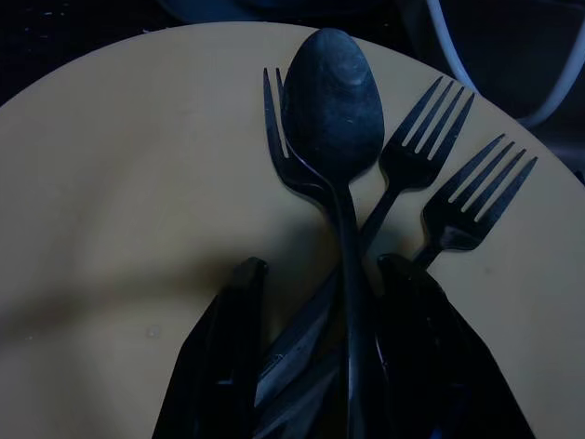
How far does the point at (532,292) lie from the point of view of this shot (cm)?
12.3 centimeters
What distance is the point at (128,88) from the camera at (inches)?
4.9 inches
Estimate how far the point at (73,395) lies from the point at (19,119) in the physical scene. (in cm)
7.7 centimeters
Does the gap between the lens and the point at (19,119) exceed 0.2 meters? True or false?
False
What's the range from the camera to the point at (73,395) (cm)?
8.9 centimeters
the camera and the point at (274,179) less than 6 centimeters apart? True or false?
False
